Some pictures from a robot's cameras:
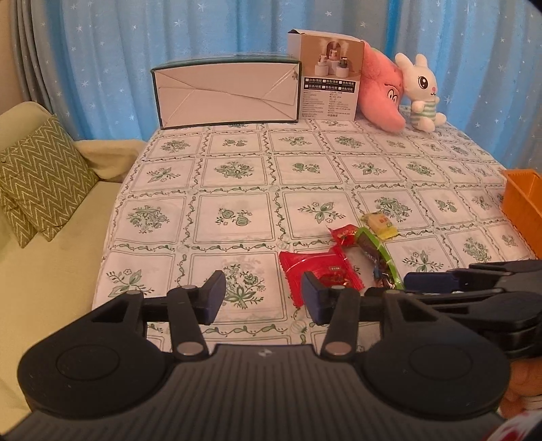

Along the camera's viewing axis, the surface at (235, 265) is 23 cm out.
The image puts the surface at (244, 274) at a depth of 23 cm.
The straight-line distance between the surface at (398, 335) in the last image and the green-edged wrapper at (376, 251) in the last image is 16 cm.
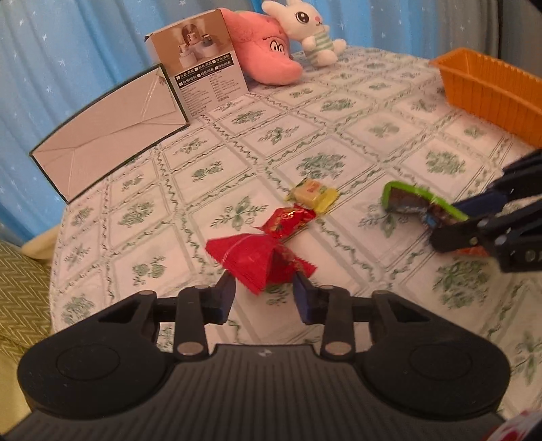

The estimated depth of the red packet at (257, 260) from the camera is 14 cm.
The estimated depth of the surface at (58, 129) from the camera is 29 cm.
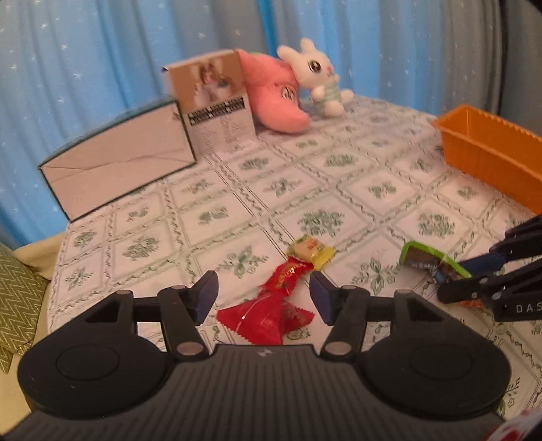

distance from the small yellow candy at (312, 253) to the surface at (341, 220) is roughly 7 cm
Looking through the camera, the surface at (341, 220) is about 28 cm away.
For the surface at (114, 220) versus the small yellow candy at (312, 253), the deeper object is the surface at (114, 220).
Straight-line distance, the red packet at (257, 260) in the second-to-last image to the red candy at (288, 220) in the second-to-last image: 6 cm.
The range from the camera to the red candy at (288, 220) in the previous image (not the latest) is 20 cm.
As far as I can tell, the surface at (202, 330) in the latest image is 20 cm from the camera.
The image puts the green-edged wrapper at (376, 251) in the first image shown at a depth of 21 cm.
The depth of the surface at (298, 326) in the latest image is 19 cm.
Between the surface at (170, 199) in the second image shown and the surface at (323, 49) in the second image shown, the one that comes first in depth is the surface at (170, 199) in the second image shown.
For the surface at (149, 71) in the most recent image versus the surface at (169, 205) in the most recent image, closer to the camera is the surface at (169, 205) in the most recent image.
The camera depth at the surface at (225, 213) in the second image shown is 24 cm.
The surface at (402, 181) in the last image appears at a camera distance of 31 cm.
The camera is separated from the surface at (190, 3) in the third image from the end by 55 cm.
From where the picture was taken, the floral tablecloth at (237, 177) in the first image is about 33 cm away.
